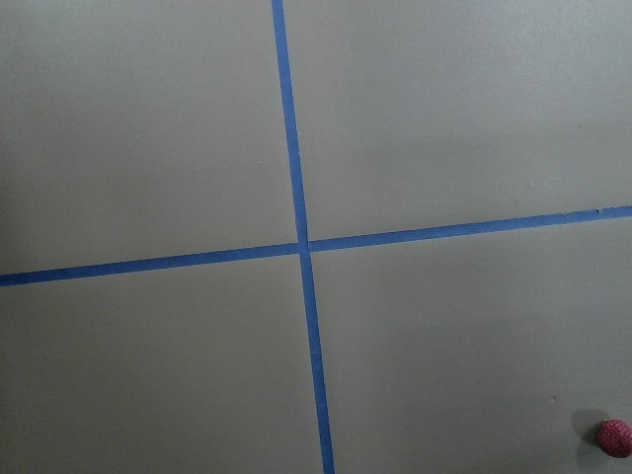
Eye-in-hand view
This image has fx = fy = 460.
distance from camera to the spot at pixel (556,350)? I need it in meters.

about 0.406 meters

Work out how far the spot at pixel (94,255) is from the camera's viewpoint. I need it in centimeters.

about 39.7 centimeters

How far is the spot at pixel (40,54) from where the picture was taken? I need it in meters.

about 0.398 meters

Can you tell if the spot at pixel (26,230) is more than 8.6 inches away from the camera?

yes

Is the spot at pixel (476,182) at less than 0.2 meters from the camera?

no

